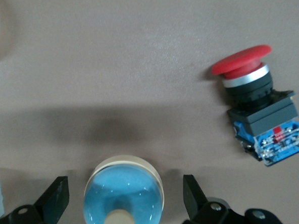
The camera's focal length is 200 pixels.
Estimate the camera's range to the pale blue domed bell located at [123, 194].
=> approximately 133 mm
